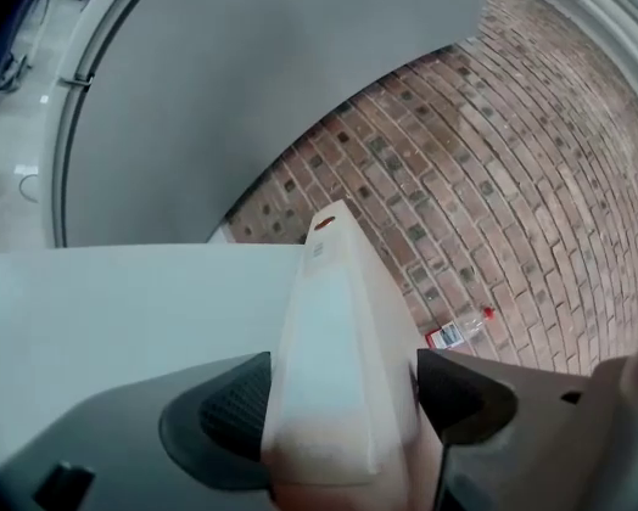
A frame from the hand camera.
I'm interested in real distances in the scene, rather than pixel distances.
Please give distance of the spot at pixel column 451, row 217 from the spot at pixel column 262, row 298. ~496 mm
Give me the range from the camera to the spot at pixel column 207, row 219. ~608 mm
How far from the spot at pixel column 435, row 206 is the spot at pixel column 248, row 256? ~476 mm
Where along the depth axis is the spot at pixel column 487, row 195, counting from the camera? ~362 mm
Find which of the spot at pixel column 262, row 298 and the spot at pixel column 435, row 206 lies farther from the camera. The spot at pixel column 435, row 206
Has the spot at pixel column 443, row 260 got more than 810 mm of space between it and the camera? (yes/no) No
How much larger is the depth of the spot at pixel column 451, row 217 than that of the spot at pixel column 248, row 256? ~241 mm
